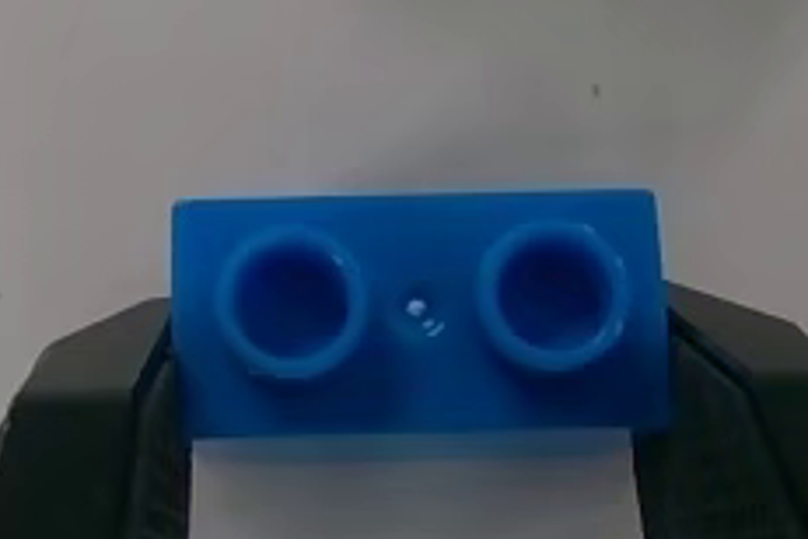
What is the depth value of the glossy two-stud blue brick?
A: 16 in
B: 33 in
C: 4 in
D: 7 in
C
Would a 1 in slot accommodate the glossy two-stud blue brick widthwise?
A: No
B: Yes
B
